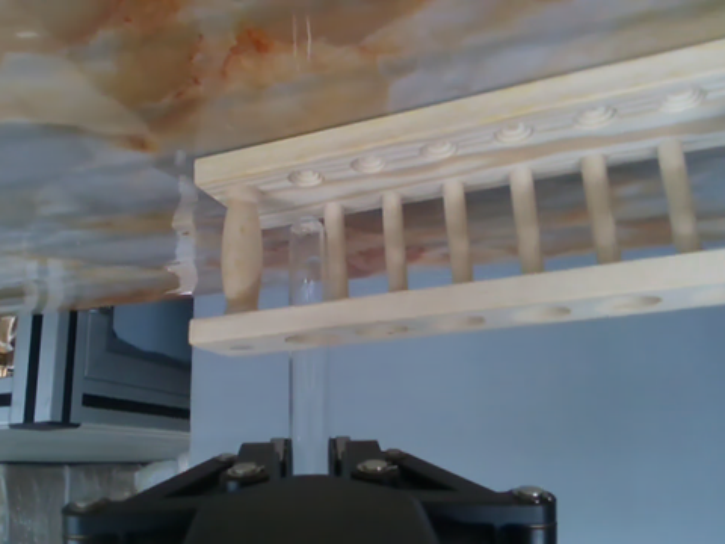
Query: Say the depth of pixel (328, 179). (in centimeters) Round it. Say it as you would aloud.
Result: twenty-nine centimetres
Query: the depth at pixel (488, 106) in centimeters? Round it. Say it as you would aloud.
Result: twenty-six centimetres
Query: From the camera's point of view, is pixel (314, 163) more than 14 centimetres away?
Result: yes
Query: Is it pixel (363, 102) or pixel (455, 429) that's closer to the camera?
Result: pixel (363, 102)
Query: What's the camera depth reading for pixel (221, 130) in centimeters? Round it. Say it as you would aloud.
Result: twenty-eight centimetres
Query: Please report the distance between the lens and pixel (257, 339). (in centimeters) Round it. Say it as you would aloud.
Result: twenty-six centimetres
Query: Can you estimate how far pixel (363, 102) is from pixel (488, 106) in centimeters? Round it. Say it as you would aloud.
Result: five centimetres
